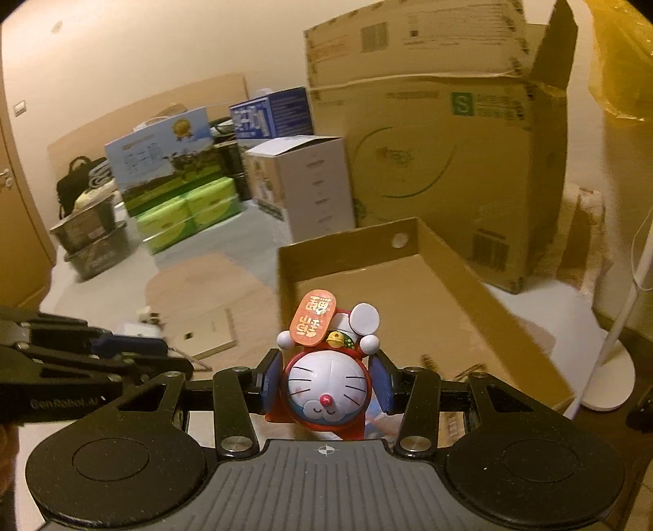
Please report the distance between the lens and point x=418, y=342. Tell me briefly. Roughly 0.33 m.
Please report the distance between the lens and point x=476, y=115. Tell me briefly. Roughly 0.28 m.
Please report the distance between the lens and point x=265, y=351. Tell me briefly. Roughly 0.36 m.
